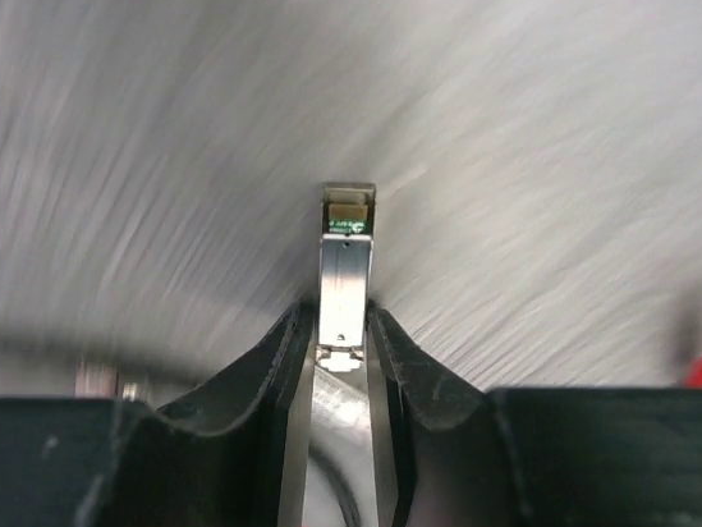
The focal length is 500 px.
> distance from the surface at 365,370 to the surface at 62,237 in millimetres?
~97 millimeters
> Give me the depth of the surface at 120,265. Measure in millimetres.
~139 millimeters
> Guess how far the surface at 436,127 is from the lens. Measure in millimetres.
~117 millimeters
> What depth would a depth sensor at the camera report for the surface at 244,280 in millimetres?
~144 millimeters
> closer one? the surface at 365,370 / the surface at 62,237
The surface at 62,237
